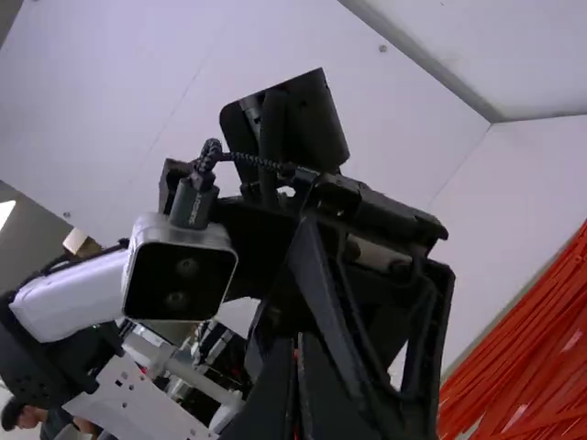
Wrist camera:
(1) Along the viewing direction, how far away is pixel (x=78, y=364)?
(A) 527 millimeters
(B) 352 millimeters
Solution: (B) 352 millimeters
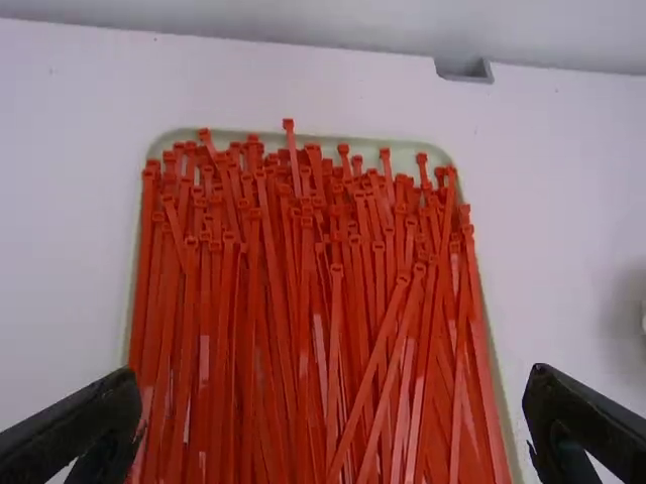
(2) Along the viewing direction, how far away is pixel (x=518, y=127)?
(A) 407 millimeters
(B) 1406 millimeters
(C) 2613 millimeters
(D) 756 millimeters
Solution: (A) 407 millimeters
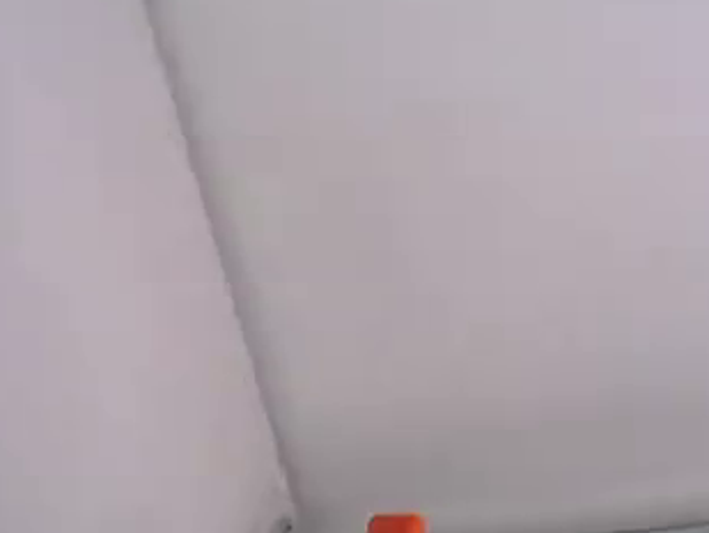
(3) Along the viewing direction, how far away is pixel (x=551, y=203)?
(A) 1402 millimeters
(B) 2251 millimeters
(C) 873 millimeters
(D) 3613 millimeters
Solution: (C) 873 millimeters
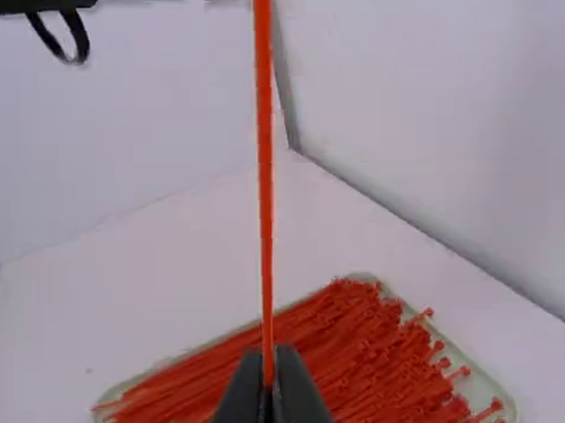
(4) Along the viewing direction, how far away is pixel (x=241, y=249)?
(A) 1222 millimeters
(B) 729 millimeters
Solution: (B) 729 millimeters
